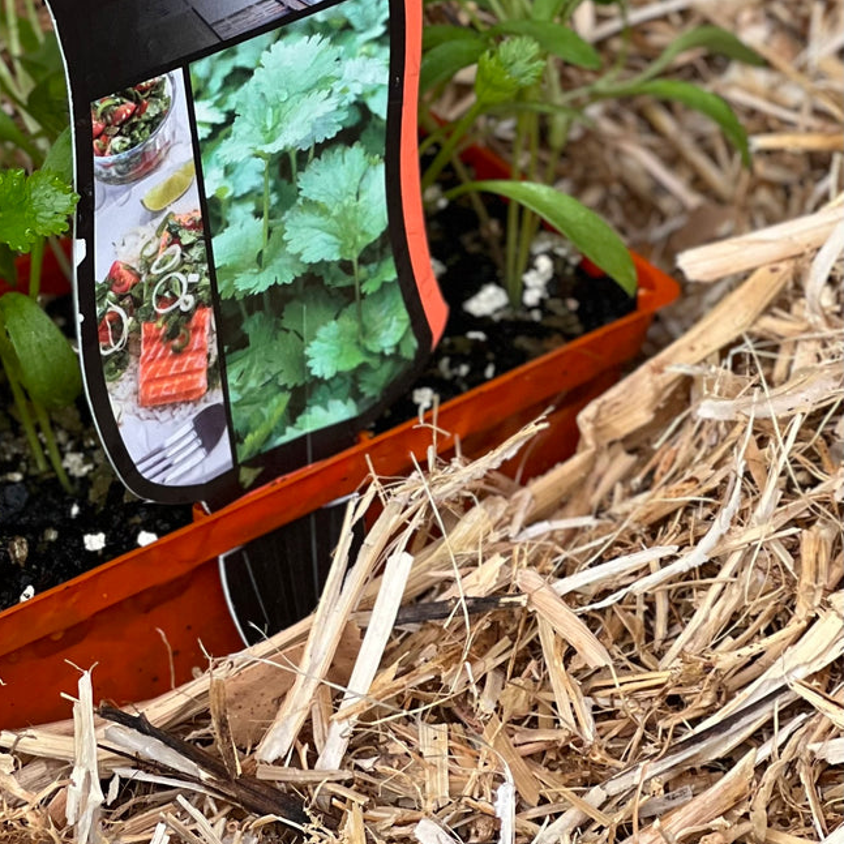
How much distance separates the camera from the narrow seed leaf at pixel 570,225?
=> 39.3 cm
